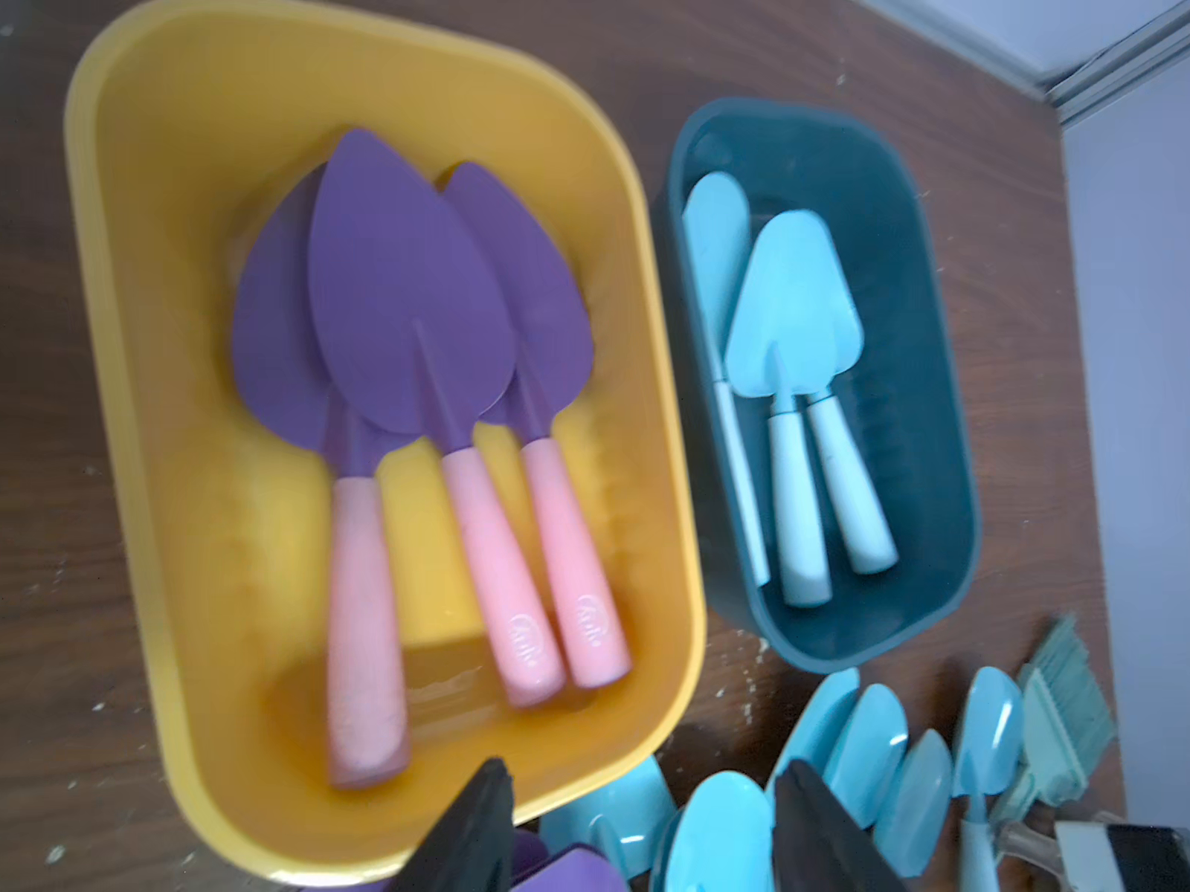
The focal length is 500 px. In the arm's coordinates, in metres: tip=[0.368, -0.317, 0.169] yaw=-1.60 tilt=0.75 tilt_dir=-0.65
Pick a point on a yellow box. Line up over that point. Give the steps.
Yellow box: pixel (219, 94)
Going straight down, the gripper lands at: (497, 637)
Offset right in the image ~ -0.097 m
Offset up in the image ~ 0.170 m
Image right, in the arm's axes = (cos(yaw), sin(yaw)) = (cos(-1.60), sin(-1.60)) = (-0.029, -1.000)
Image up, in the arm's axes = (-sin(yaw), cos(yaw)) = (1.000, -0.029)
Move = offset right * image right + offset up * image up = -0.097 * (-0.029, -1.000) + 0.170 * (1.000, -0.029) = (0.173, 0.092) m
Goal = tip + move = (0.368, -0.317) + (0.173, 0.092) = (0.541, -0.225) m
Length of the move = sqrt(0.173**2 + 0.092**2) = 0.196 m
Lined up to begin with (within 0.02 m)? 0.196 >= 0.02, so no
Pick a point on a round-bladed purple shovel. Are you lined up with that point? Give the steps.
Round-bladed purple shovel: pixel (547, 314)
Going straight down, the gripper lands at: (497, 637)
Offset right in the image ~ 0.016 m
Offset up in the image ~ 0.127 m
Image right, in the arm's axes = (cos(yaw), sin(yaw)) = (cos(-1.60), sin(-1.60)) = (-0.029, -1.000)
Image up, in the arm's axes = (-sin(yaw), cos(yaw)) = (1.000, -0.029)
Move = offset right * image right + offset up * image up = 0.016 * (-0.029, -1.000) + 0.127 * (1.000, -0.029) = (0.127, -0.020) m
Goal = tip + move = (0.368, -0.317) + (0.127, -0.020) = (0.495, -0.337) m
Length of the move = sqrt(0.127**2 + (-0.020)**2) = 0.129 m
Lined up (within 0.02 m)? 0.129 >= 0.02, so no
